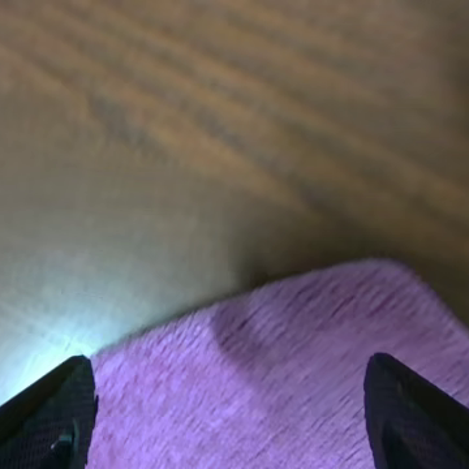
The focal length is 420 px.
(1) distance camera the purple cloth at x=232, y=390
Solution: 0.154 metres.
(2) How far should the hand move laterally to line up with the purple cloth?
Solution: Right 0.003 metres.
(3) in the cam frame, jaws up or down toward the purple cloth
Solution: Down.
